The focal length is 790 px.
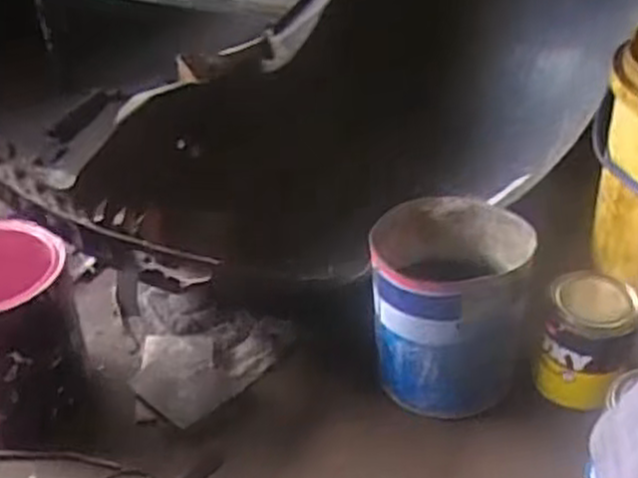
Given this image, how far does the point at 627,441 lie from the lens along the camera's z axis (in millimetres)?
347

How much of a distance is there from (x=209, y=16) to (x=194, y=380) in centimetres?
69.4

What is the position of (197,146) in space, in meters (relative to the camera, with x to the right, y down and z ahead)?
(-0.169, -0.129, 1.102)

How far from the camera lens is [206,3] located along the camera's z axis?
1276mm

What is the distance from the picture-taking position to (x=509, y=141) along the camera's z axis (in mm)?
1195

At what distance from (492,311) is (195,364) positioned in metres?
0.353

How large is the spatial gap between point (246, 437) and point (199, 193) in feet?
1.499

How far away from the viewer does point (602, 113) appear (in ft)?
3.330

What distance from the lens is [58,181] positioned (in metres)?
1.239

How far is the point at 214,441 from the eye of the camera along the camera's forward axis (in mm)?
855

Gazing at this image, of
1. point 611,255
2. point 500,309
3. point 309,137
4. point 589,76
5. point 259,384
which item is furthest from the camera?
point 309,137

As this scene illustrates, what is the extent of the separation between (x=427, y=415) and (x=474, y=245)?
204 millimetres

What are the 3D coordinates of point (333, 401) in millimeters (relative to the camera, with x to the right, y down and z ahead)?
(17, 190, 922)

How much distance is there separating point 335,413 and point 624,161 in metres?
0.463

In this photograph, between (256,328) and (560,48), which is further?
(560,48)

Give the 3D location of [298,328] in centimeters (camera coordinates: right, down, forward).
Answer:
(-2.6, 11.1, 98.7)

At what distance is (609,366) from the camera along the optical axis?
88.9cm

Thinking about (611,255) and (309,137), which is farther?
(309,137)

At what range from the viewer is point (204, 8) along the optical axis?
1.303 metres

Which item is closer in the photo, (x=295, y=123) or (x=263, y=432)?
(x=263, y=432)

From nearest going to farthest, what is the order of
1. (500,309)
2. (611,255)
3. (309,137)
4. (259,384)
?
(500,309), (259,384), (611,255), (309,137)

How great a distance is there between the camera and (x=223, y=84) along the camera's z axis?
3.383 feet

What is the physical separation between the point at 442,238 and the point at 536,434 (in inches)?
9.50
